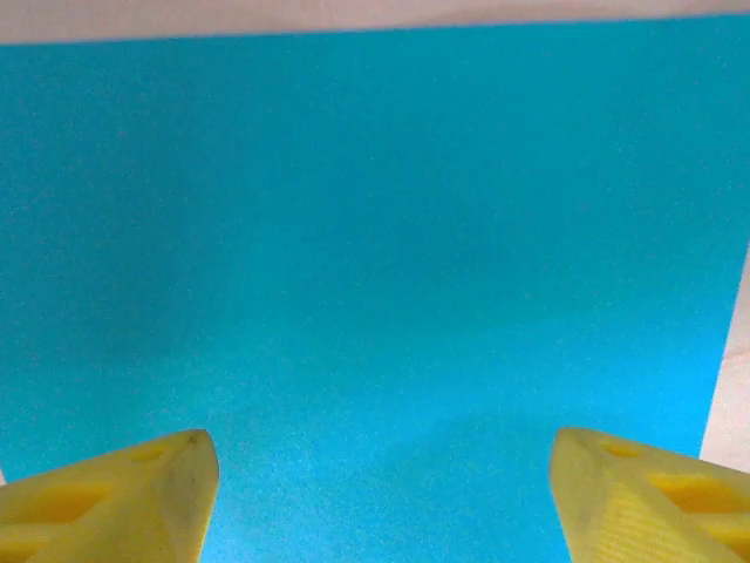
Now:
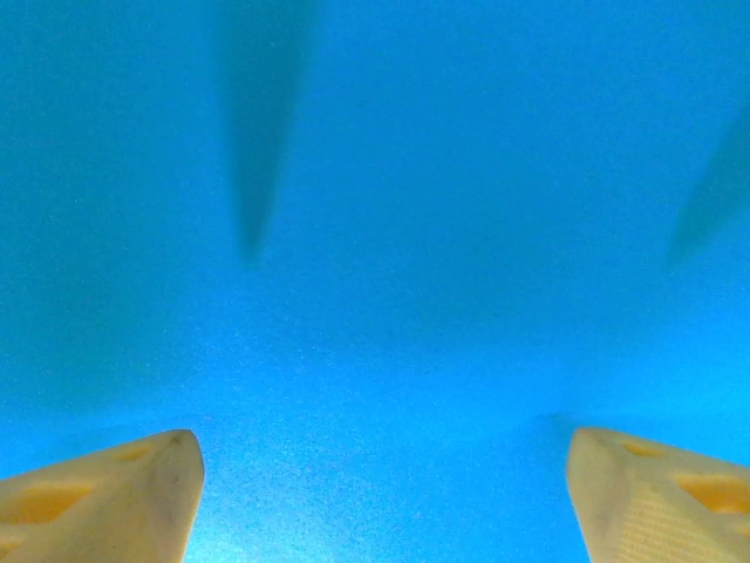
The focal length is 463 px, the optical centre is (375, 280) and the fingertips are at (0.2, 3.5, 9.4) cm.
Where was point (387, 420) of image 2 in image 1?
[388, 416]
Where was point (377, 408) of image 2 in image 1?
[380, 406]
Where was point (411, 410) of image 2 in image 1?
[409, 407]
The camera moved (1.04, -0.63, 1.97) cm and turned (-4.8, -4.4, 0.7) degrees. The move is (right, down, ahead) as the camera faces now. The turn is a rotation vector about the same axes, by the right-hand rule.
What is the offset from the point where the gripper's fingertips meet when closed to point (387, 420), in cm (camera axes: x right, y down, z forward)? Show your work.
Same point in image 1: (388, 416)
Lens distortion: small
Corrected for the turn = (388, 416) rotated by (4.8, 4.4, -0.7) degrees = (425, 375)
Parallax in y = 375 - 420 = -45 px
Pixels from centre = 375 - 280 = 95 px
Depth = (focal length × move down - pixels from centre × move ahead) / parallax = (463 × (-0.63) - 95 × 1.97) / (-45) = (-291.69 - 187.15) / (-45) = -478.84 / (-45) = 10.6 cm
Right of the camera = (x - centre x) × depth / focal length = (387 - 375) × 10.6 / 463 = 0.3 cm
Down from the camera = (y - centre y) × depth / focal length = (420 - 280) × 10.6 / 463 = 3.2 cm
From the fingertips = (right, down, depth) - fingertips = (0.3, 3.2, 10.6) - (0.2, 3.5, 9.4) = (0.1, -0.3, 1.2) cm
Between the fingers? maybe
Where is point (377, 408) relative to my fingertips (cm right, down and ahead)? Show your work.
Same point in image 1: (380, 406)
Lens distortion: small
Corrected for the turn = (380, 406) rotated by (4.8, 4.4, -0.7) degrees = (417, 365)
Parallax in y = 365 - 408 = -43 px
Pixels from centre = 365 - 280 = 85 px
Depth = (focal length × move down - pixels from centre × move ahead) / parallax = (463 × (-0.63) - 85 × 1.97) / (-43) = (-291.69 - 167.45) / (-43) = -459.14 / (-43) = 10.7 cm
Right of the camera = (x - centre x) × depth / focal length = (377 - 375) × 10.7 / 463 = 0.0 cm
Down from the camera = (y - centre y) × depth / focal length = (408 - 280) × 10.7 / 463 = 3.0 cm
From the fingertips = (right, down, depth) - fingertips = (0.0, 3.0, 10.7) - (0.2, 3.5, 9.4) = (-0.2, -0.5, 1.3) cm
Between the fingers? maybe
